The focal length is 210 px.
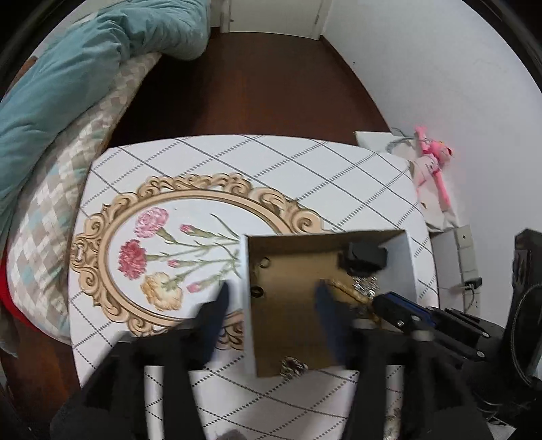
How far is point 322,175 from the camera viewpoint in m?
0.283

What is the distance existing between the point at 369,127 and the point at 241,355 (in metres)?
1.224

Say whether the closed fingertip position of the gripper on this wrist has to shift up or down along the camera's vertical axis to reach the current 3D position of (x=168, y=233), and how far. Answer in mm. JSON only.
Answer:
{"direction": "up", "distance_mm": 30}

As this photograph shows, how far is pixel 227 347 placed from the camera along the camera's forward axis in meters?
0.199

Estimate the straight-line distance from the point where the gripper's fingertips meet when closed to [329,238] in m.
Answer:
0.089

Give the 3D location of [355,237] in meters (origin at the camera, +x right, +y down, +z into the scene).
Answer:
(0.082, 0.007, 0.196)

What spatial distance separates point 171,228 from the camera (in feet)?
0.751

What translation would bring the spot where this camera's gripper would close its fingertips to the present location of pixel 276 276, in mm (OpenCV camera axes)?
(5, 17, 99)

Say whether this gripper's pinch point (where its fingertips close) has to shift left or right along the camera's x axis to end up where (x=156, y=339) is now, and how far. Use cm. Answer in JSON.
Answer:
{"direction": "left", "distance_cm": 5.0}

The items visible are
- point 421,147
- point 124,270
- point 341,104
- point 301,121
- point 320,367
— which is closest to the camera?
point 320,367

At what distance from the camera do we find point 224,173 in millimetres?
261

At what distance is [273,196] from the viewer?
261 millimetres

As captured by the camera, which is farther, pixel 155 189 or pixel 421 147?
pixel 421 147

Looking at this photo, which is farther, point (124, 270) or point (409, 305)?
point (124, 270)

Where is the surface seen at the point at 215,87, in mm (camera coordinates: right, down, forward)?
(-312, -774, 908)

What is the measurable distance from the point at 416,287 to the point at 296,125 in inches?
35.60

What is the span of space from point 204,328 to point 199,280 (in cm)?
14.5

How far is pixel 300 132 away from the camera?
0.882 m

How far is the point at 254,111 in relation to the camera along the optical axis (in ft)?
2.893

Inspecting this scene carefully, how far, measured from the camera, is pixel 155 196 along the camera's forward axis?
238 millimetres

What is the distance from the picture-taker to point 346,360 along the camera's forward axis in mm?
69

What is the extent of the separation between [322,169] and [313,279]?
15.6 cm

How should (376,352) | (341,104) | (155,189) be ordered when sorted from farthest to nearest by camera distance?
(341,104), (155,189), (376,352)

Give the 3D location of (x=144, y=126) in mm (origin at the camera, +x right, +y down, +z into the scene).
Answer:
(-617, -499, 774)

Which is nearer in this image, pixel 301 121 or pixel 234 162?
pixel 234 162

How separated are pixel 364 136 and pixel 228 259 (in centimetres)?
68.7

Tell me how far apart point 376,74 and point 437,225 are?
94.0cm
